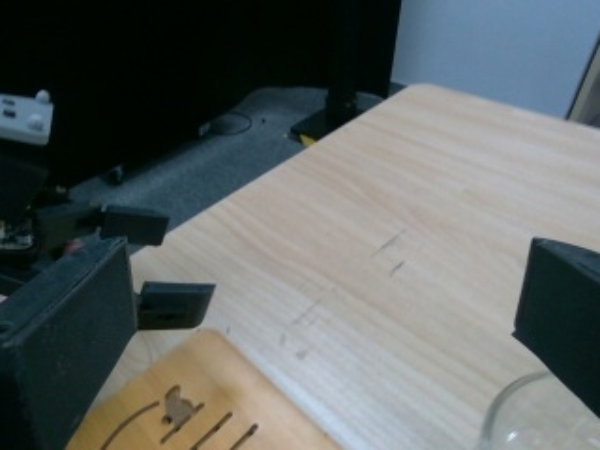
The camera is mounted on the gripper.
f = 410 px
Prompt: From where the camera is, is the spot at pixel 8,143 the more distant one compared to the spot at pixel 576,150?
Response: No

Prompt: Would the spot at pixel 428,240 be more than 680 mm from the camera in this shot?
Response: No

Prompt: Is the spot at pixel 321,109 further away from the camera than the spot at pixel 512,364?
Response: Yes

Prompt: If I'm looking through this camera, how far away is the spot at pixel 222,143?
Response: 1653 mm

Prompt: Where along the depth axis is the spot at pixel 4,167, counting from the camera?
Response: 155 mm

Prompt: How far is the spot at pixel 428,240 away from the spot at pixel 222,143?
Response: 1433 mm

